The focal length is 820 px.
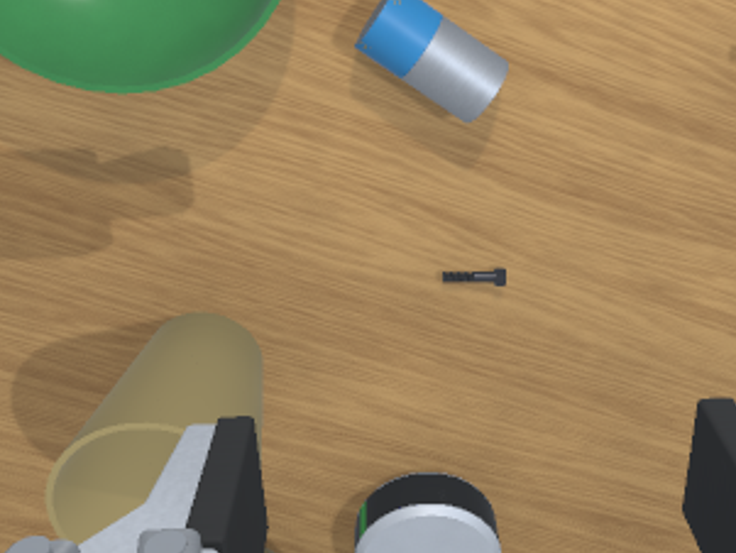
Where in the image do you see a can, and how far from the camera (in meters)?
(426, 544), 0.467 meters

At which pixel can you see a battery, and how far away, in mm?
(431, 55), 345 mm

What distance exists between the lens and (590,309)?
1.435ft

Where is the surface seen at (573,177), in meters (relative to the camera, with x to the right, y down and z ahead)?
(0.102, -0.049, 0.404)

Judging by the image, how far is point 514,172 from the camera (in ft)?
1.322

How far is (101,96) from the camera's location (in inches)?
15.33

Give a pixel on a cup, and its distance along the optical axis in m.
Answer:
(160, 395), 0.356 m

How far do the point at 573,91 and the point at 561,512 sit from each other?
0.260 m

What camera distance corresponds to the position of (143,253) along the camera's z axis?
16.77 inches

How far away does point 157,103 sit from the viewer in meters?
0.391

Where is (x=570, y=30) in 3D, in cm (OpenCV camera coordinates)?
(9.3, -11.3, 37.1)

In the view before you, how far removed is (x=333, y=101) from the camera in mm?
388

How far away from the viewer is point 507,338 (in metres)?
0.446

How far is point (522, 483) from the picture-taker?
49.2 centimetres

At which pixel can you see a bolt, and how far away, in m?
(478, 277), 0.421 m
